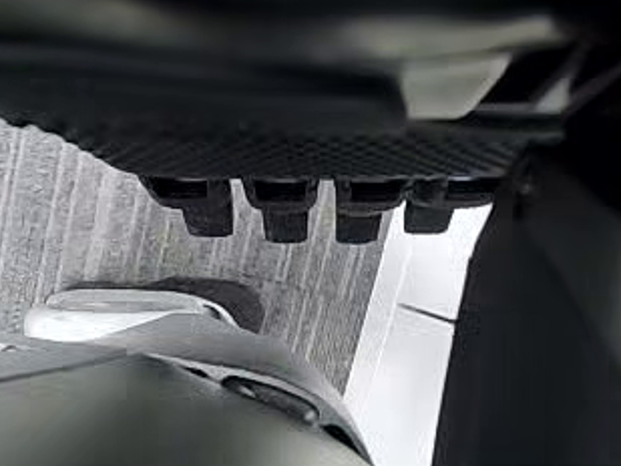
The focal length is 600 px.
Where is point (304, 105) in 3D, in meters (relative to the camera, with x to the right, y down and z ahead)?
(-0.001, -0.012, 0.059)

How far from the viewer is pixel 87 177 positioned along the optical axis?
1.868ft

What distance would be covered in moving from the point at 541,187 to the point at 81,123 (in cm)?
4.8

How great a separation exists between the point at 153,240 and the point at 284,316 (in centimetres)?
14.6

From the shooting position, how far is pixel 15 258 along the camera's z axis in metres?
0.560

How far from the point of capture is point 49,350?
108 mm

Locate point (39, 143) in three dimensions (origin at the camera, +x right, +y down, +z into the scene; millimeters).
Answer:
(-244, -78, 563)

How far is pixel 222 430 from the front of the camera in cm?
8.4

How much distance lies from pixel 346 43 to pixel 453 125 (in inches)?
0.67

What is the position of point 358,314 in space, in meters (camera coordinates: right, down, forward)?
(0.050, 0.084, 0.611)

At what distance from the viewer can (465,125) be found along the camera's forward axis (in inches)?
2.47

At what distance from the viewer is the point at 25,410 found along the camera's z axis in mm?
72

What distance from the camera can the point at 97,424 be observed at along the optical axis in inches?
2.87

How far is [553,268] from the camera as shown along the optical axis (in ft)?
0.157

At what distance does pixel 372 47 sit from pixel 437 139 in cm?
1.9

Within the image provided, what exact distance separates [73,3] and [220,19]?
0.037 feet

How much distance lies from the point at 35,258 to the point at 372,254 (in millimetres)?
323

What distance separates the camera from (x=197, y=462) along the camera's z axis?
0.074 m
